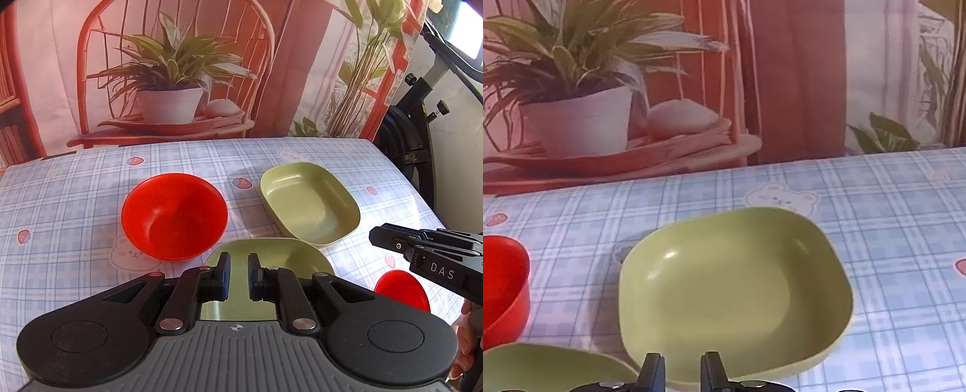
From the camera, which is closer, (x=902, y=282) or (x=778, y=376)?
(x=778, y=376)

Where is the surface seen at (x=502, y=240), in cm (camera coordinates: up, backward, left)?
(-3.1, -32.3, 17.1)

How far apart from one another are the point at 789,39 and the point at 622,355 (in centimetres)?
39.1

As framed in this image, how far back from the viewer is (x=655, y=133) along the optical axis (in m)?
0.562

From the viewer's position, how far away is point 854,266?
33.0 cm

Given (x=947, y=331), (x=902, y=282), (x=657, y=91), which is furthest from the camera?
(x=657, y=91)

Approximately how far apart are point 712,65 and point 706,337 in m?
0.337

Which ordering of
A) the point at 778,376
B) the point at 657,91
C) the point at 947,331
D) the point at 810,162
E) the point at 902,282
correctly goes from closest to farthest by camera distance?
the point at 778,376
the point at 947,331
the point at 902,282
the point at 810,162
the point at 657,91

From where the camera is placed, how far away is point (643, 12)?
0.473 meters

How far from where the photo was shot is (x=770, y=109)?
1.850 ft

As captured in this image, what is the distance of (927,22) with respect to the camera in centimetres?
48.7

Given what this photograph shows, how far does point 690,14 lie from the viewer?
48.0 cm

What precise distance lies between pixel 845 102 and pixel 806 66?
6.9 centimetres

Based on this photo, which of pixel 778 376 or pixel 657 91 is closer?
pixel 778 376

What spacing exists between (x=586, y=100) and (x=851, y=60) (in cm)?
31.9

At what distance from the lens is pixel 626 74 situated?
0.515m

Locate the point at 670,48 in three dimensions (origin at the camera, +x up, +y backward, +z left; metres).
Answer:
(0.170, -0.502, 0.058)

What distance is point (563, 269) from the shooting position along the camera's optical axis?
0.364 meters

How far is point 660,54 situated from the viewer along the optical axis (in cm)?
50.4

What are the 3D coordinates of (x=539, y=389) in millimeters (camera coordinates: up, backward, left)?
(-118, -247, 114)

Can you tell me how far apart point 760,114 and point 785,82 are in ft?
0.178

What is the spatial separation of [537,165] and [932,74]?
20.75 inches

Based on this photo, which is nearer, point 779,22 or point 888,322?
point 888,322
